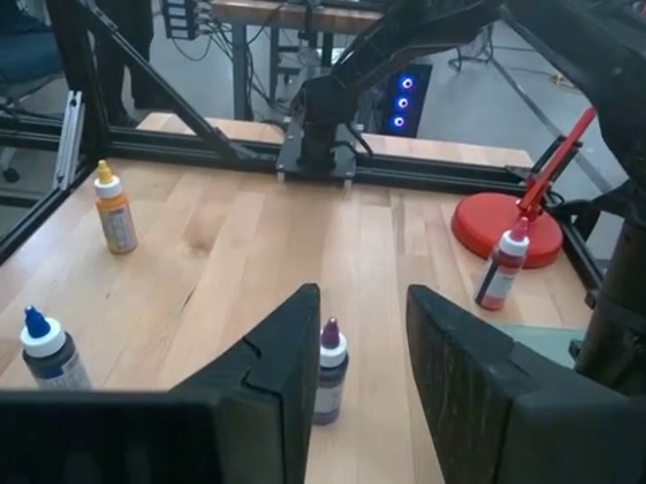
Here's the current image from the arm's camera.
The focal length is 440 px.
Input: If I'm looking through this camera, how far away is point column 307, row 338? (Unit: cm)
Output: Around 8.9 cm.
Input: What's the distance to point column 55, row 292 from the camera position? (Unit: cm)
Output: About 48.2 cm from the camera.
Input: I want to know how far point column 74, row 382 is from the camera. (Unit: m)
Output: Roughly 0.351 m from the viewpoint.
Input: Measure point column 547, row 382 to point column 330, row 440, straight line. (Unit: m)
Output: Around 0.349 m, point to point.
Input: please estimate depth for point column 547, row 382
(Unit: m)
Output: Somewhere near 0.062 m.
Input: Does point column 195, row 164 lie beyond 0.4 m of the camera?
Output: Yes.
